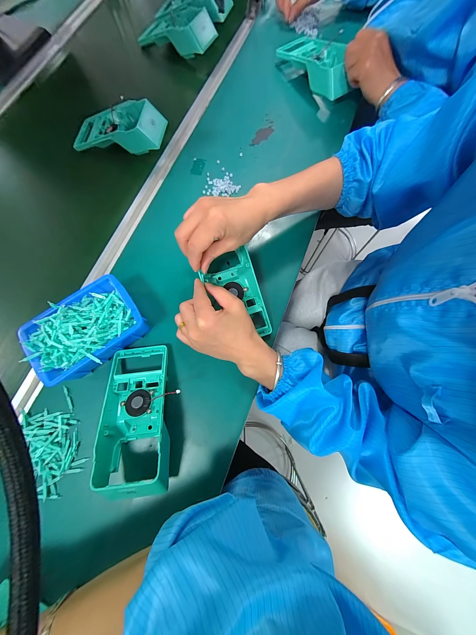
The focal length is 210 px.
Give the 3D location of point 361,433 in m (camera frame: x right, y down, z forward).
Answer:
(0.142, 0.133, 0.246)

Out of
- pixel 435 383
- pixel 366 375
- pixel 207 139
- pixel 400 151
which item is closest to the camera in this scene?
pixel 435 383

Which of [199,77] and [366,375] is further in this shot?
[199,77]

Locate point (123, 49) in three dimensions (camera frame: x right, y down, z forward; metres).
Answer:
(-0.283, -0.658, 0.527)

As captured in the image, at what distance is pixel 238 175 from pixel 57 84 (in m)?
0.547

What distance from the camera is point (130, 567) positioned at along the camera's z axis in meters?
0.196

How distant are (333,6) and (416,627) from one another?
1.904 meters

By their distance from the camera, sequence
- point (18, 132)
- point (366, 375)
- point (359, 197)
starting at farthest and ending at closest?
point (18, 132) → point (366, 375) → point (359, 197)

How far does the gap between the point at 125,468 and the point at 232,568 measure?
208mm

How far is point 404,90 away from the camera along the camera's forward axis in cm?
38.2

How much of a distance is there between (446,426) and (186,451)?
29.1cm

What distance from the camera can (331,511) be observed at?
1.002m

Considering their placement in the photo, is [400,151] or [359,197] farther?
[359,197]

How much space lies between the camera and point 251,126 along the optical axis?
1.451 feet

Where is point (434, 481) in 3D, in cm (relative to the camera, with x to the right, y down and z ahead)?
(15.8, 13.1, 17.2)

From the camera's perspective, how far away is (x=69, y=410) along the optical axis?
12.12 inches

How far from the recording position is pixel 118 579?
0.188 m

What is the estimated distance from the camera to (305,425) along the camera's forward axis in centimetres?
28.9

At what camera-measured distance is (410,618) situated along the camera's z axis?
760 millimetres

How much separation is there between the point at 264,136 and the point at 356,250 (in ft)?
2.956

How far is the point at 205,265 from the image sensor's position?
307mm

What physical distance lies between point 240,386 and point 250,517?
14.9 centimetres

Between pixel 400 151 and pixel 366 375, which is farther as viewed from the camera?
pixel 366 375
